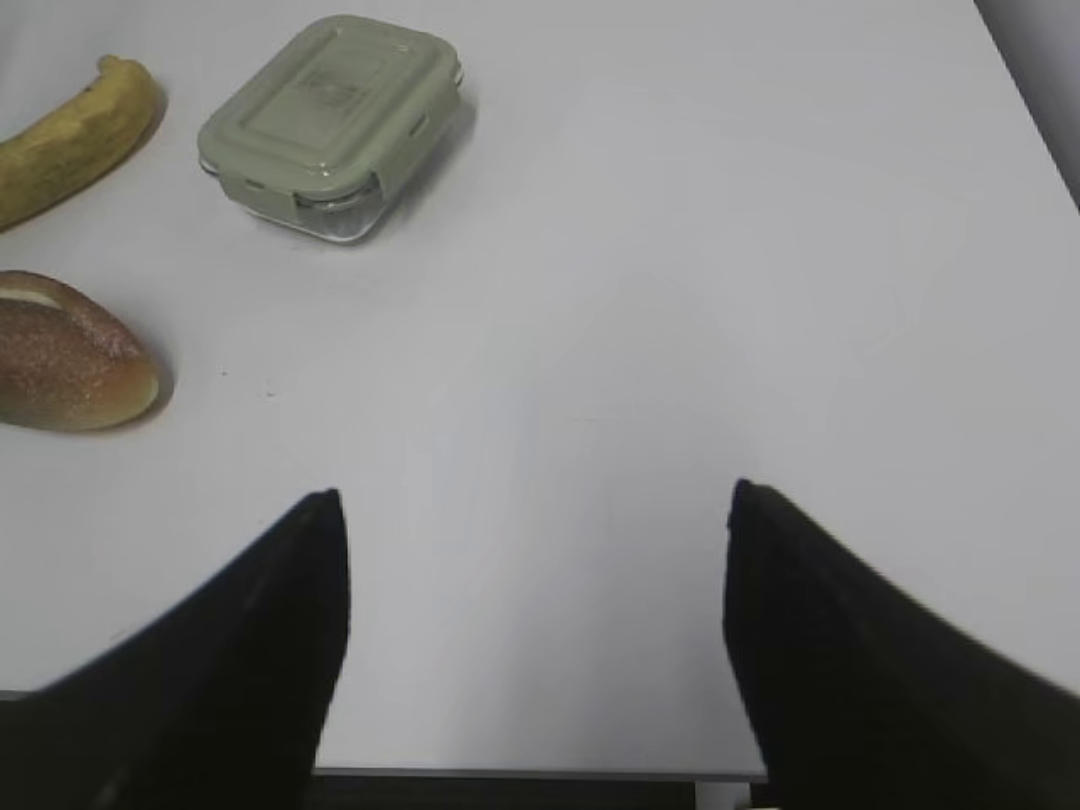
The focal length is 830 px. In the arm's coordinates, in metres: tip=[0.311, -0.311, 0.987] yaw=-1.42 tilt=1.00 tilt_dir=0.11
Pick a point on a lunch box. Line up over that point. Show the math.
Lunch box: pixel (329, 124)
Spot straight below the gripper: (490, 772)
Gap right in the picture ≈ -0.090 m
Gap up in the picture ≈ 0.304 m
Picture right, in the arm's axes = (cos(yaw), sin(yaw)) = (cos(-1.42), sin(-1.42)) = (0.150, -0.989)
Picture up, in the arm's axes = (-sin(yaw), cos(yaw)) = (0.989, 0.150)
Move = gap right * picture right + gap up * picture up = -0.090 * (0.150, -0.989) + 0.304 * (0.989, 0.150) = (0.287, 0.135) m
New position = tip + move = (0.311, -0.311) + (0.287, 0.135) = (0.598, -0.176) m
Length of the move = sqrt(0.287^2 + 0.135^2) = 0.317 m
Already lined up (within 0.02 m)? 0.317 >= 0.02, so no
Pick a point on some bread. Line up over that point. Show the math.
Bread: pixel (68, 355)
Spot straight below the gripper: (490, 772)
Gap right in the picture ≈ -0.186 m
Gap up in the picture ≈ 0.163 m
Picture right, in the arm's axes = (cos(yaw), sin(yaw)) = (cos(-1.42), sin(-1.42)) = (0.150, -0.989)
Picture up, in the arm's axes = (-sin(yaw), cos(yaw)) = (0.989, 0.150)
Move = gap right * picture right + gap up * picture up = -0.186 * (0.150, -0.989) + 0.163 * (0.989, 0.150) = (0.133, 0.208) m
New position = tip + move = (0.311, -0.311) + (0.133, 0.208) = (0.444, -0.103) m
Length of the move = sqrt(0.133^2 + 0.208^2) = 0.247 m
Already lined up (within 0.02 m)? 0.247 >= 0.02, so no
